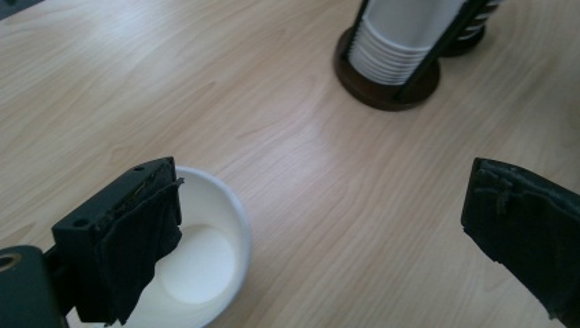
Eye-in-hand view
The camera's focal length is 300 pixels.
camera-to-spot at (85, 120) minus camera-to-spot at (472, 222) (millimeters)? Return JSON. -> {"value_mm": 167}
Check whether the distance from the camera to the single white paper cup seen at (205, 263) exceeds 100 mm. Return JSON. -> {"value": true}
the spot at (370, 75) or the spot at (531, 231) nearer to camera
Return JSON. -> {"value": "spot at (531, 231)"}
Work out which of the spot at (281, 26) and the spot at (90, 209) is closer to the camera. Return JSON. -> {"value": "spot at (90, 209)"}
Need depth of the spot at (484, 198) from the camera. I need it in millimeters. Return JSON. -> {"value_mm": 74}
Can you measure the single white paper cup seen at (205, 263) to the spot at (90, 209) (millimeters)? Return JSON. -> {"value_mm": 160}
